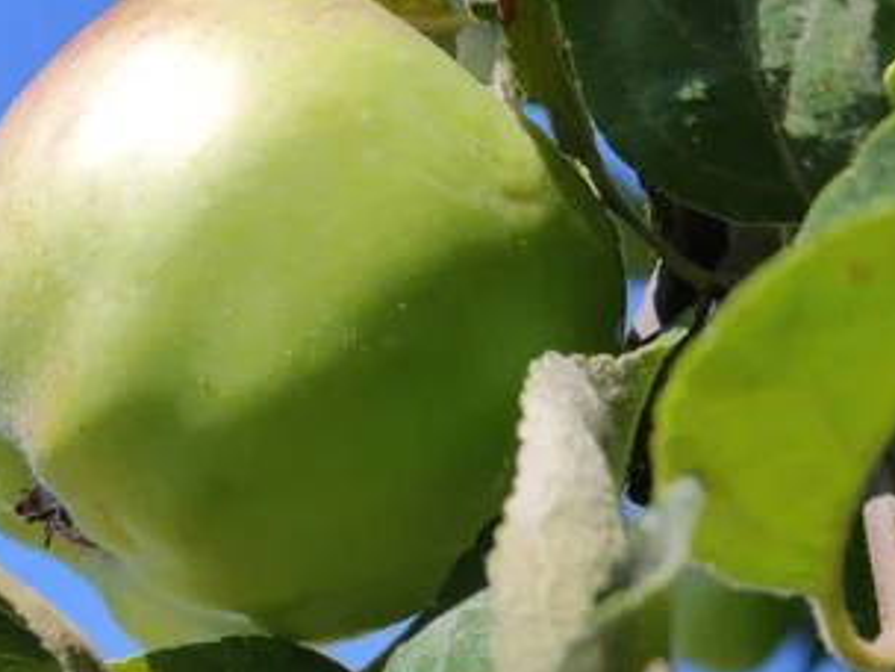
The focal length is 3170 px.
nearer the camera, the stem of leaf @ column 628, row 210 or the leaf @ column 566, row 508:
the leaf
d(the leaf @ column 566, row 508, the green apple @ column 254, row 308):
5.9 centimeters
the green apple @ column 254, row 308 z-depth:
31.5 centimeters
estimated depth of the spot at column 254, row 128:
32.2 centimeters
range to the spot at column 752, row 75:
32.3 centimeters
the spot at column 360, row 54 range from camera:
33.2 centimeters
